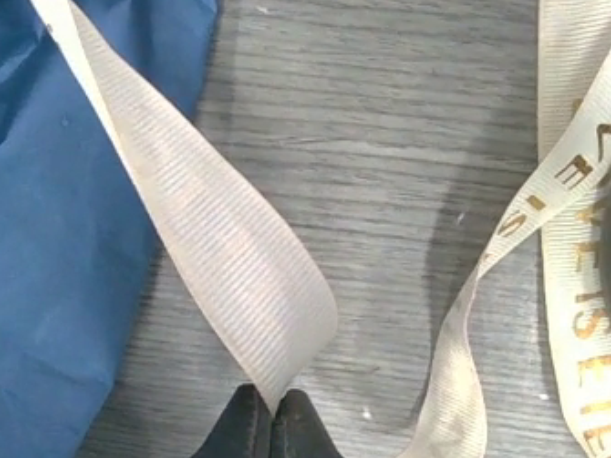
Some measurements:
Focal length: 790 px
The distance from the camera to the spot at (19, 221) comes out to 0.15m.
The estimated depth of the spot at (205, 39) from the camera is 0.18m.
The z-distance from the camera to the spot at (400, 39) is 0.18m.
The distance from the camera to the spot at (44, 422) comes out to 0.17m.
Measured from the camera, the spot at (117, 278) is 0.17m away.
